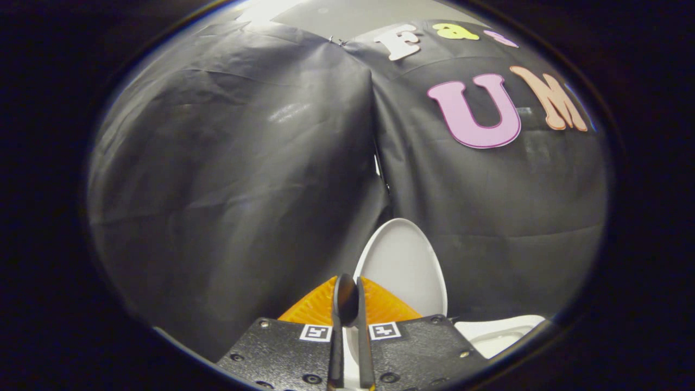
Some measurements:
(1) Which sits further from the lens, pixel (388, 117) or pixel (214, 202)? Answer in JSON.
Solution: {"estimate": "pixel (388, 117)"}
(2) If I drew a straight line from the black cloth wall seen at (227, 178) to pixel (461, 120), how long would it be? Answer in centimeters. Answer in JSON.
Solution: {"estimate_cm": 69.8}
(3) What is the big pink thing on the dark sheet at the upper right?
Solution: It is a pink letter U.
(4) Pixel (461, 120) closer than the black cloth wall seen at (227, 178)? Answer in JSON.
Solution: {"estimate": false}
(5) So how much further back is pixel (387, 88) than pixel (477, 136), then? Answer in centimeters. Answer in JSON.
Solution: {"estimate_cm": 16.2}
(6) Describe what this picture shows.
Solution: A fisheye view past a black gripper shows a white oval object and something orange in front of dark hanging sheets, with colourful letters at the upper right.
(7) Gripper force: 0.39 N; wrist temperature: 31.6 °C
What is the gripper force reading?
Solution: The gripper force is 0.39 N.
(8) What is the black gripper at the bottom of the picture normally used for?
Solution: It is used for grasping and holding objects.
